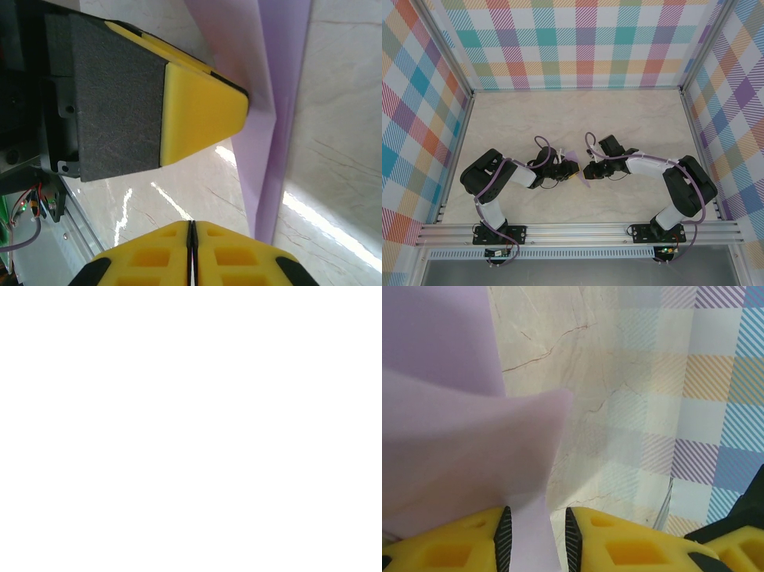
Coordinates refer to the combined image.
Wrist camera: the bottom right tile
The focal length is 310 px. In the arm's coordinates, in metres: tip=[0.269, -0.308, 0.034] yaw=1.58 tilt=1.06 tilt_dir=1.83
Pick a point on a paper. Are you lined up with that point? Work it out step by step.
Paper: at (390, 374)
Going straight down, the gripper lands at: (490, 507)
Gap right in the picture: about -0.032 m
Gap up in the picture: about 0.047 m
Picture right, in the arm's axes = (cos(yaw), sin(yaw)) = (cos(1.58), sin(1.58)) = (-0.009, 1.000)
Picture up, in the arm's axes = (-sin(yaw), cos(yaw)) = (-1.000, -0.009)
Move = gap right * picture right + gap up * picture up = -0.032 * (-0.009, 1.000) + 0.047 * (-1.000, -0.009) = (-0.047, -0.032) m
New position = tip + move = (0.269, -0.308) + (-0.047, -0.032) = (0.222, -0.340) m
Length of the move = sqrt((-0.047)^2 + (-0.032)^2) = 0.057 m
Lined up (within 0.02 m)? 0.057 >= 0.02, so no
